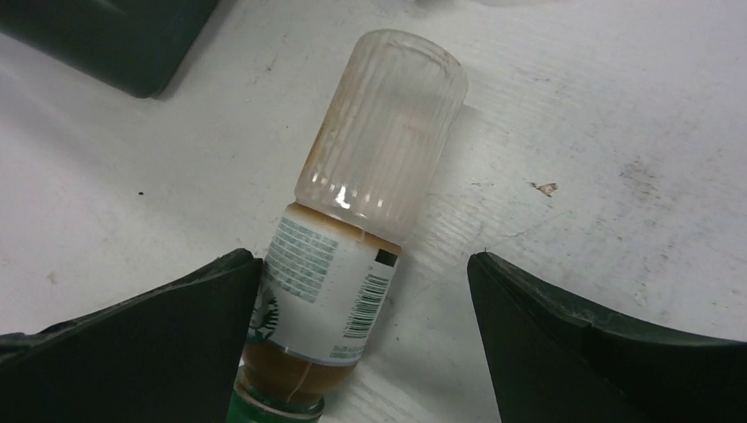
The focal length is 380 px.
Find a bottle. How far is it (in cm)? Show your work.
Pixel: (361, 187)
Endpoints: (288, 206), (401, 252)
Apparent size = sqrt((401 - 288)^2 + (252 - 206)^2) = 122 px
Real size ≈ 4.7 cm
Distance from the camera = focal length * real size / apparent size = 380 * 4.7 / 122 = 14.6 cm
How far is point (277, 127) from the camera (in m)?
0.209
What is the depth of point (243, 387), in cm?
14.2
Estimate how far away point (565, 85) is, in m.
0.177
